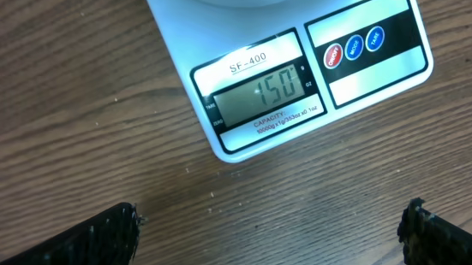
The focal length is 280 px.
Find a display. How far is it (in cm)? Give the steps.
Pixel: (275, 89)
Opposite edges: (220, 111), (299, 79)
Apparent size = sqrt((299 - 220)^2 + (111 - 79)^2) = 85 px
Actual size ≈ 5.2 cm
Depth = focal length * actual size / apparent size = 280 * 5.2 / 85 = 17.1 cm
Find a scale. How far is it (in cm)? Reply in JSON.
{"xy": [292, 61], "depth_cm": 17.0}
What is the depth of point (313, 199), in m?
0.191
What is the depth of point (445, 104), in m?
0.198
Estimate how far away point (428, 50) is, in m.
0.179
